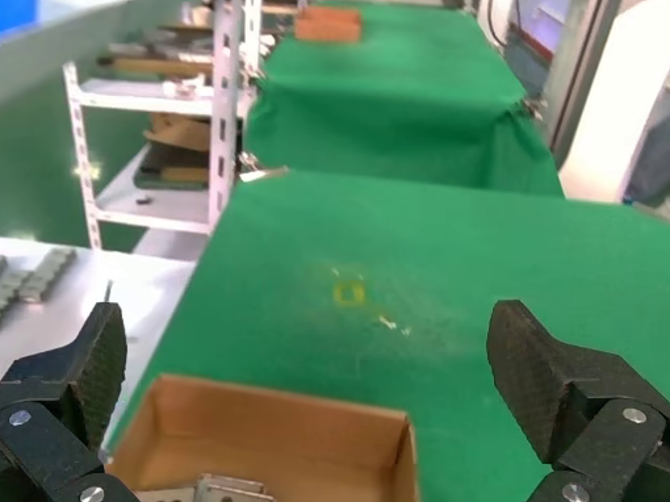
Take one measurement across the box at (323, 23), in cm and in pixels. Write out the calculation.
Real size: about 17.8 cm
Edges: (296, 23), (360, 25)
Apparent size = sqrt((360 - 296)^2 + (25 - 23)^2) = 64 px
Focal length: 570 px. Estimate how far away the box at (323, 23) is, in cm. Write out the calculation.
Depth = focal length * real size / apparent size = 570 * 17.8 / 64 = 158.5 cm
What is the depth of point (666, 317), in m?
0.586
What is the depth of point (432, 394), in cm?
48.0
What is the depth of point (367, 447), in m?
0.405
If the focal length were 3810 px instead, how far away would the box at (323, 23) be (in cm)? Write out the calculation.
Depth = focal length * real size / apparent size = 3810 * 17.8 / 64 = 1059.7 cm
